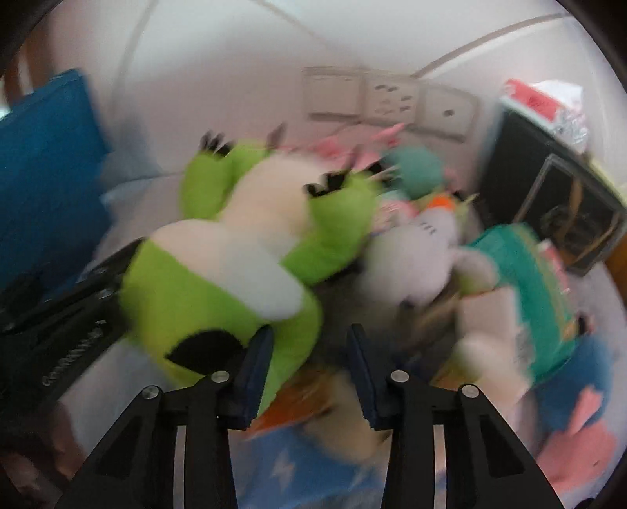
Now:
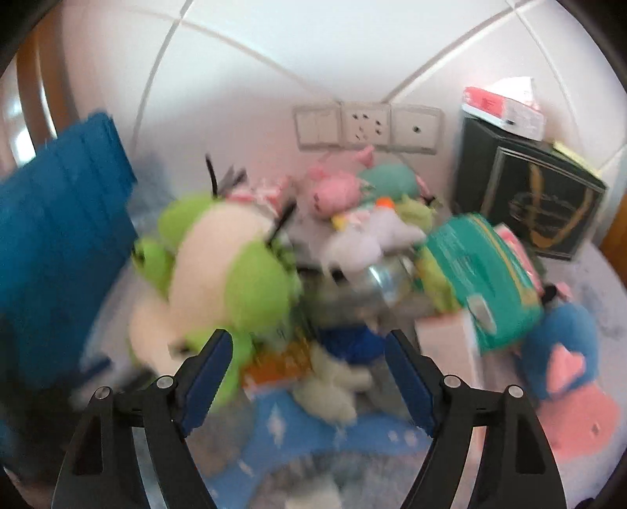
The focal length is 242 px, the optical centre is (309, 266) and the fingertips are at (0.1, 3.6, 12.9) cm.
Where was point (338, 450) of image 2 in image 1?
[352, 490]
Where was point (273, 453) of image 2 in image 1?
[279, 500]
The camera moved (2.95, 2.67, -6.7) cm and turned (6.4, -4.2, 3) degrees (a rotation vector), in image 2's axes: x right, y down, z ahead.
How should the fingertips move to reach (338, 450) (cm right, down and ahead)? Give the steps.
Same point in image 1: (352, 490)
Lens distortion: too large to triangulate
Estimated depth ≈ 17.4 cm
Right of the camera ≈ 2.7 cm
Down from the camera ≈ 17.1 cm
Offset = (right, down, depth) − fingertips = (2.7, 17.1, 17.4) − (0.1, 3.6, 12.9) = (2.6, 13.5, 4.5) cm
If I closed now, would that point be between the fingertips? no
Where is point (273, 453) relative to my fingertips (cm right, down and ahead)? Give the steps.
Same point in image 1: (279, 500)
Lens distortion: too large to triangulate
Estimated depth ≈ 17.2 cm
Right of the camera ≈ -3.4 cm
Down from the camera ≈ 17.4 cm
Offset = (right, down, depth) − fingertips = (-3.4, 17.4, 17.2) − (0.1, 3.6, 12.9) = (-3.5, 13.8, 4.3) cm
If I closed now, would that point be between the fingertips? no
